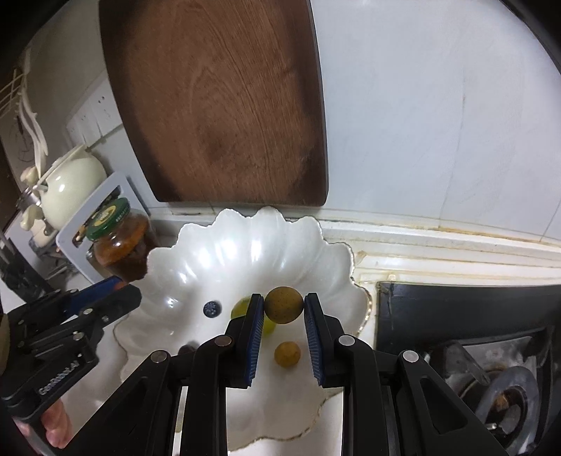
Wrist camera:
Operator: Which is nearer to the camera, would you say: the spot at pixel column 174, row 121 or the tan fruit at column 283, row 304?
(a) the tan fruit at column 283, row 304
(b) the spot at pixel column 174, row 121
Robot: (a) the tan fruit at column 283, row 304
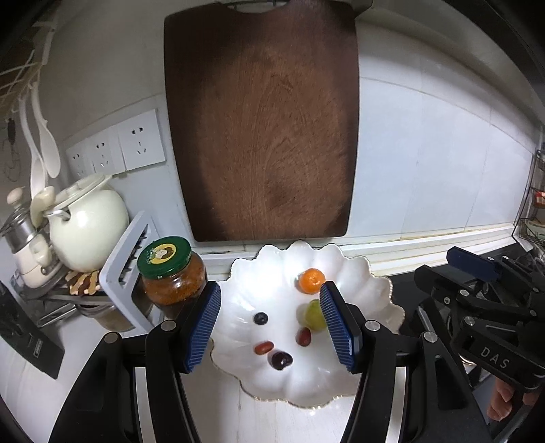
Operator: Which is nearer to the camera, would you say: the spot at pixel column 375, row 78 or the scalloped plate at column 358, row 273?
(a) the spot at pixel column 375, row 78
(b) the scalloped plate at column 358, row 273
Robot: (a) the spot at pixel column 375, row 78
